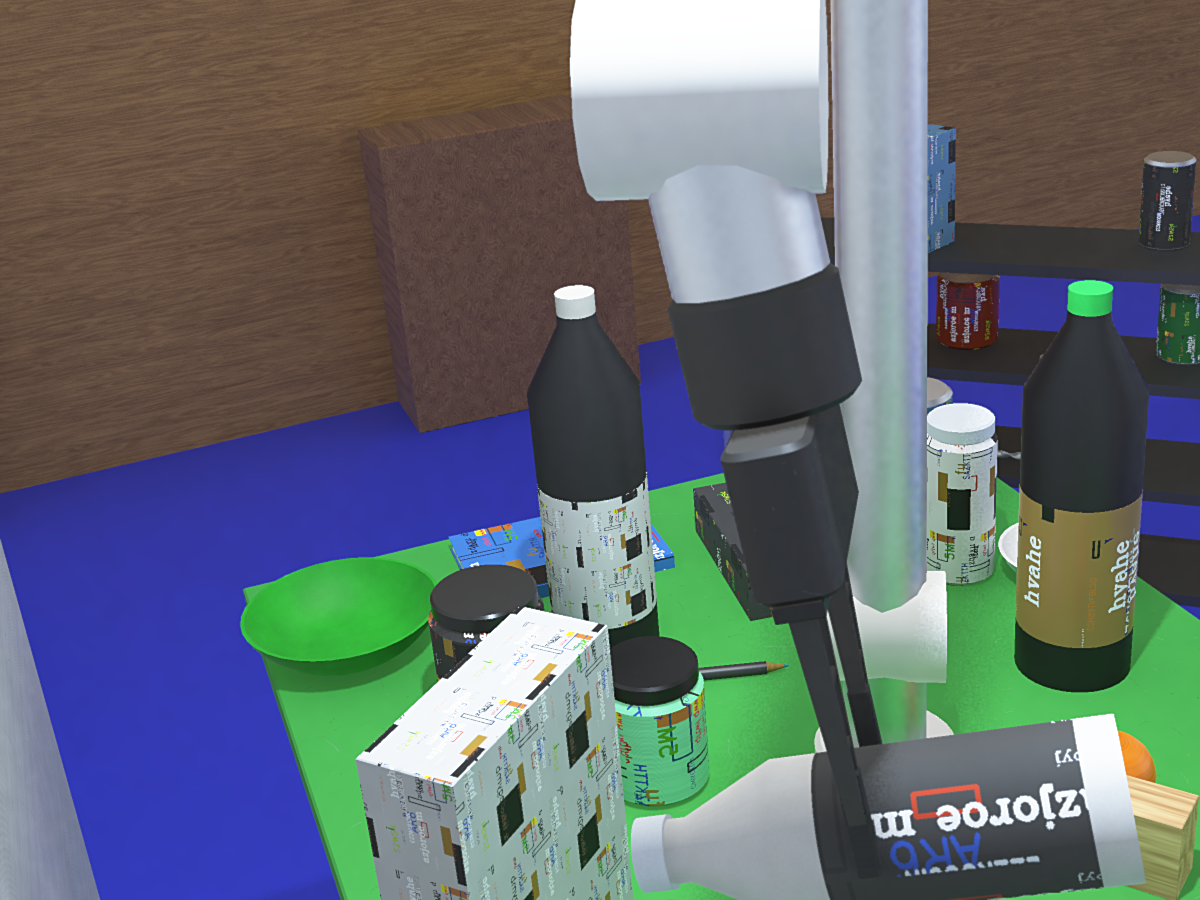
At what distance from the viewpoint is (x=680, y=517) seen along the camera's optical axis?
152.9 cm

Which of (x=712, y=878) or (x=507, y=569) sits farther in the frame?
(x=507, y=569)

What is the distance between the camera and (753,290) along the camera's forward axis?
54.9 centimetres

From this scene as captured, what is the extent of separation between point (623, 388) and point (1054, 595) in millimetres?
357

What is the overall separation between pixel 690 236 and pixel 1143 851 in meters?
0.639

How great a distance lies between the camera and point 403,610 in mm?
1390

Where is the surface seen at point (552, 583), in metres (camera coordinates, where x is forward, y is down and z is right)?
(1.290, 0.108, -0.038)

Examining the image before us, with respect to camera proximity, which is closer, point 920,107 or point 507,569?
point 920,107

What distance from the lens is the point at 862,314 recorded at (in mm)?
994

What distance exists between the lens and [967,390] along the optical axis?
3.780 metres

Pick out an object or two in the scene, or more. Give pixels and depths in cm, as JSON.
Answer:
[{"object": "jar", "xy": [659, 720], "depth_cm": 109.8}]

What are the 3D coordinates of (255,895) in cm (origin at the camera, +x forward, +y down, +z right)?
(235.8, 65.8, -50.9)

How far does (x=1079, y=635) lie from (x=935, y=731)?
151 mm

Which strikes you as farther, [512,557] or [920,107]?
[512,557]

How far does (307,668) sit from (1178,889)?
2.192 ft

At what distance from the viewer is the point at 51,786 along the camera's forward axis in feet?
4.385

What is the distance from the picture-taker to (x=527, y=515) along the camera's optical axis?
11.114 feet

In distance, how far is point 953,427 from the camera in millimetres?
1312
